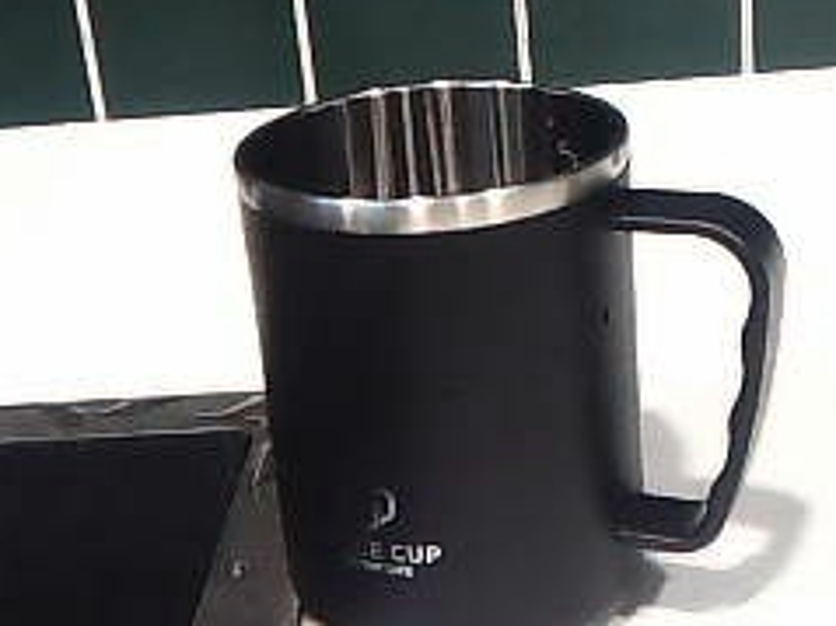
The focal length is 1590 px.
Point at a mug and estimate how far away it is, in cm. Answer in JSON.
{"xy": [459, 379], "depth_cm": 31.9}
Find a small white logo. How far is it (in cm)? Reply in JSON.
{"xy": [386, 536], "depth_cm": 33.0}
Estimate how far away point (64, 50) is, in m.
0.571
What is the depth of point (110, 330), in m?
0.535
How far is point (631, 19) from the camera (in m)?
0.554
